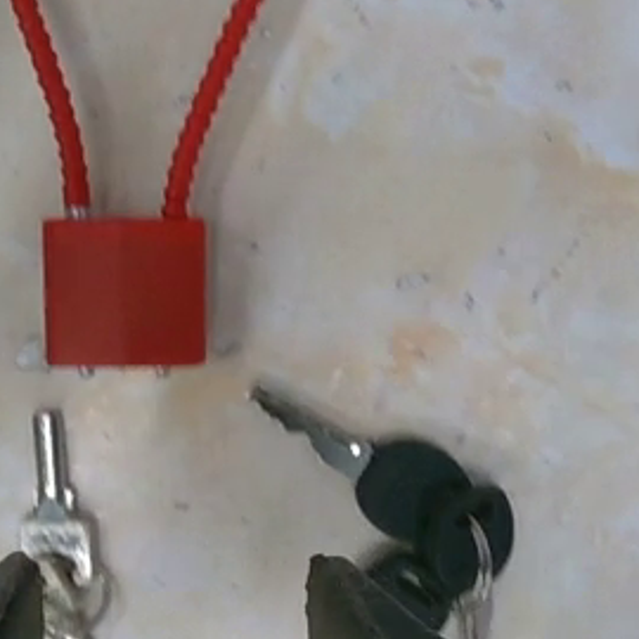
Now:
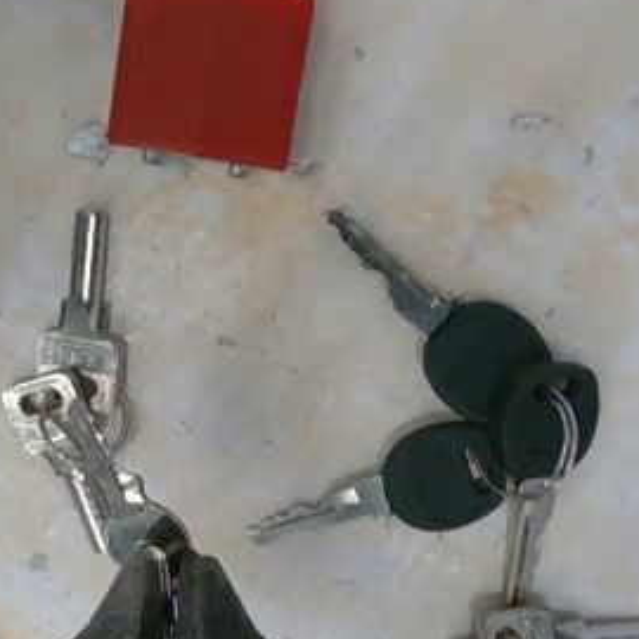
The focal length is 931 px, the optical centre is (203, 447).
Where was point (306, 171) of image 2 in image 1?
[226, 351]
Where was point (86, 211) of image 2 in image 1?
[41, 413]
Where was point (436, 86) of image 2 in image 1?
[326, 264]
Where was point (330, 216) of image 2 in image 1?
[251, 391]
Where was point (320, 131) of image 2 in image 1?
[232, 316]
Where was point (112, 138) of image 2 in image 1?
[51, 360]
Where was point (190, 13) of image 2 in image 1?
[99, 251]
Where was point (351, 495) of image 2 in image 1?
hidden
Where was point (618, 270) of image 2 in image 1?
[514, 395]
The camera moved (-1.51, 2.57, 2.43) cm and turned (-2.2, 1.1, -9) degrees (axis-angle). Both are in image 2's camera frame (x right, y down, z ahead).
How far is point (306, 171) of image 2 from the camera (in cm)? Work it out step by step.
Same point in image 1: (226, 351)
Lens distortion: small
With the camera's turn undone = (226, 351) rotated by (2.2, -1.1, 9) degrees = (226, 318)
Disparity in y = 318 - 171 = 147 px
Pixels from centre = 318 - 447 = -129 px
Depth = (focal length × move down - pixels from centre × move ahead) / disparity = (931 × 2.57 - (-129) × 2.43) / 147 = (2392.67 - (-313.47)) / 147 = 2706.14 / 147 = 18.4 cm
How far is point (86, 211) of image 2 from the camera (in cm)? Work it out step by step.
Same point in image 1: (41, 413)
Lens distortion: small
With the camera's turn undone = (41, 413) rotated by (2.2, -1.1, 9) degrees = (32, 351)
Disparity in y = 351 - 211 = 140 px
Pixels from centre = 351 - 447 = -96 px
Depth = (focal length × move down - pixels from centre × move ahead) / disparity = (931 × 2.57 - (-96) × 2.43) / 140 = (2392.67 - (-233.28)) / 140 = 2625.95 / 140 = 18.8 cm
